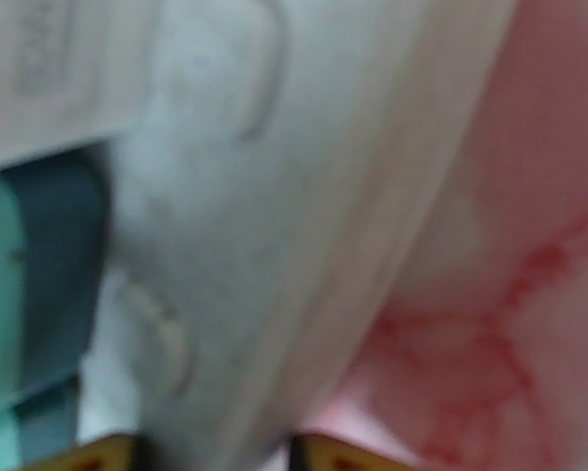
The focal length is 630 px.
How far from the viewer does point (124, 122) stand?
6.5 cm

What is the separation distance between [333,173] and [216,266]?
0.063 feet

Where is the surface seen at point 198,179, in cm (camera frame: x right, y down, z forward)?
(-1.0, -0.6, 6.5)

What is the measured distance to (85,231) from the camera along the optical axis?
0.247ft

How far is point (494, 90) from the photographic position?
73mm

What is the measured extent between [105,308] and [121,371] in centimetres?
1.0

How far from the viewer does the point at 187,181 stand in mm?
66

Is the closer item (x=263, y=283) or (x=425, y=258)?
(x=263, y=283)

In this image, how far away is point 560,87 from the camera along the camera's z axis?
6.7 cm

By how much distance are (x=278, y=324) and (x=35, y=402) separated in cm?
5.0

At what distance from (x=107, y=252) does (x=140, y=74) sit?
2.7 centimetres

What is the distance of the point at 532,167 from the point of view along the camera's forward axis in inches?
2.86

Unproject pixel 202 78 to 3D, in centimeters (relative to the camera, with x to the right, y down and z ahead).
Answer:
(-0.9, -1.6, 5.9)

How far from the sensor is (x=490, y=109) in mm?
74

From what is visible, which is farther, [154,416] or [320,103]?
[154,416]

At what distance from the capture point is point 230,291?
0.068 m

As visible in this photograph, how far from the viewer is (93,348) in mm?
91

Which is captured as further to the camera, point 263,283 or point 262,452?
point 262,452

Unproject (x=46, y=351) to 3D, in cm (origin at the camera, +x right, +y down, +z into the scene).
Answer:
(-3.5, 1.7, 8.3)

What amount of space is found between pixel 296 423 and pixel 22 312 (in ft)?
0.147
